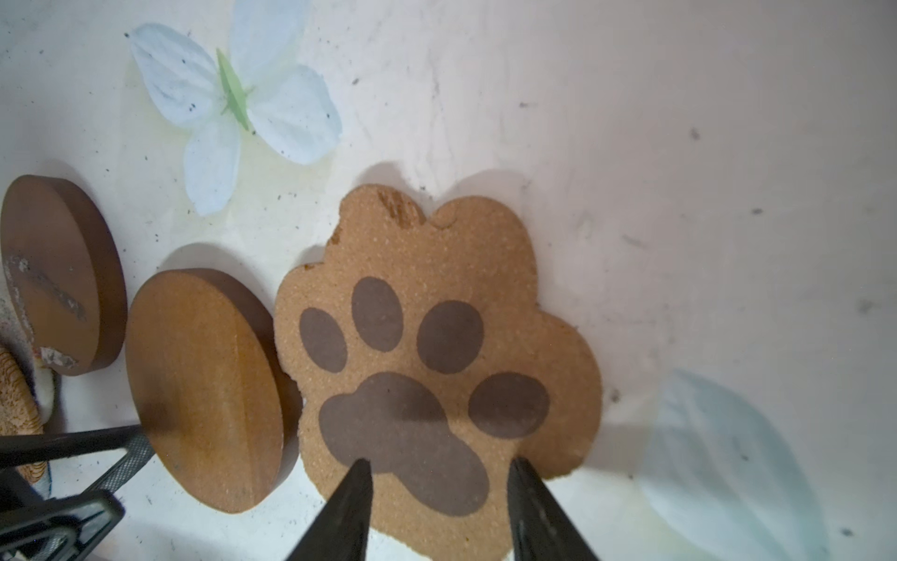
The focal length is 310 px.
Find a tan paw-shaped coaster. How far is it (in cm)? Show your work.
Location: (437, 363)
Endpoints: (301, 267), (572, 468)
Size in the image = √((572 − 301)² + (468 − 267)²) = 337 px
True size ≈ 10.9 cm
Distance = focal length × true size / size in the image = 310 × 10.9 / 337 = 10.0 cm
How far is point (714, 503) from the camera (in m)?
0.09
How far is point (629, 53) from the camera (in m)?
0.08
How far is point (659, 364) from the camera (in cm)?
8.4
